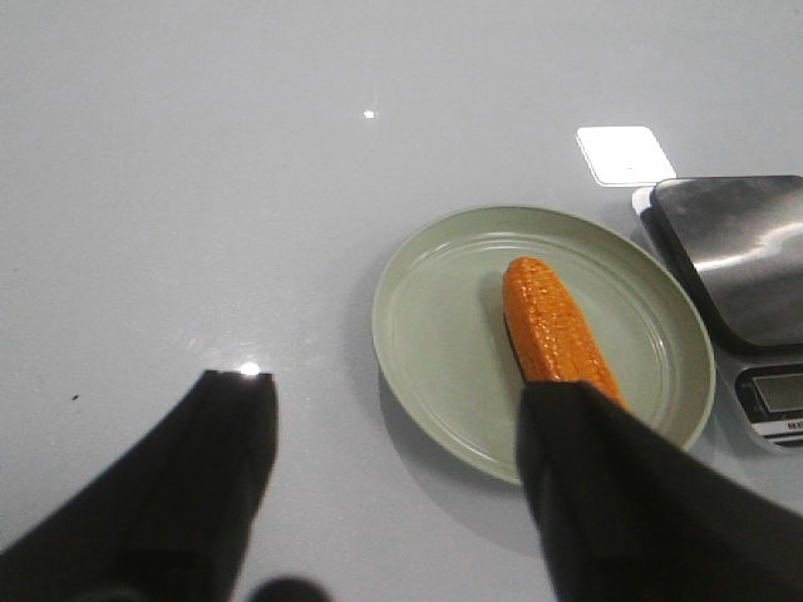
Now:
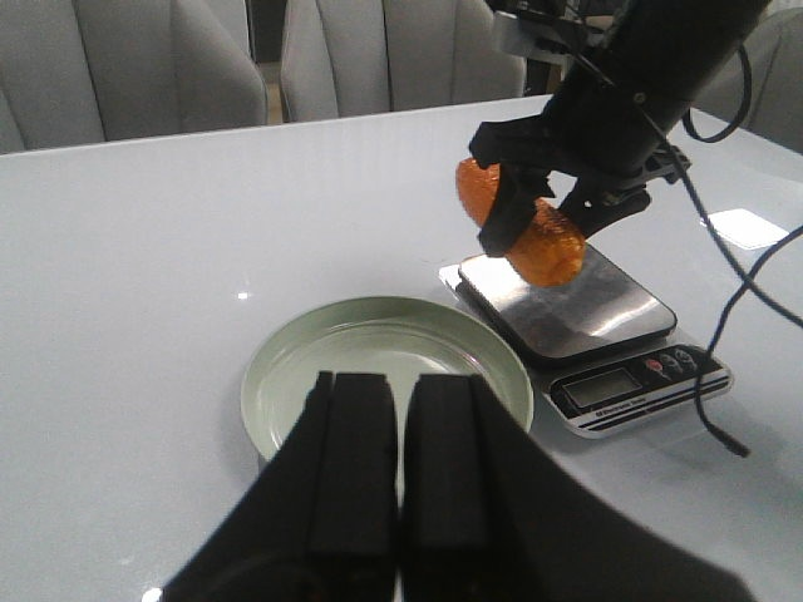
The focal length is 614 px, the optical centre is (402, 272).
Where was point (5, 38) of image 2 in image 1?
out of view
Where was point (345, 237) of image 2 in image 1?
[514, 114]
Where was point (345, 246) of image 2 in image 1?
[513, 126]
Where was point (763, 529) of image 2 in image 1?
out of view
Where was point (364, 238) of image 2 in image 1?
[536, 120]
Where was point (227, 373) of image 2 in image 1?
[361, 261]
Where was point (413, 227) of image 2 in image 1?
[598, 116]
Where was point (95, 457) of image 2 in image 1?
[219, 326]
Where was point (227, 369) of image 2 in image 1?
[362, 256]
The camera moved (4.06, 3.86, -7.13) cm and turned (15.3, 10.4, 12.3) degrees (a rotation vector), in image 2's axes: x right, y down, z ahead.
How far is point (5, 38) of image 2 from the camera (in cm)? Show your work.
Match in image 1: out of view, so can't triangulate
Depth ≈ 89.7 cm
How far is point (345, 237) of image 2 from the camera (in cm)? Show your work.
Match in image 1: (514, 114)
Lens distortion: small
Without the rotation = (514, 114) rotated by (-15.3, -10.4, -12.3) degrees = (382, 274)
Disparity in x = 382 - 345 = 37 px
Pixels from centre = 382 - 402 = -20 px
Depth = (focal length × move right - pixels from centre × move ahead) / disparity = (614 × 4.06 - (-20) × (-7.13)) / 37 = (2492.84 - 142.6) / 37 = 2350.24 / 37 = 63.5 cm
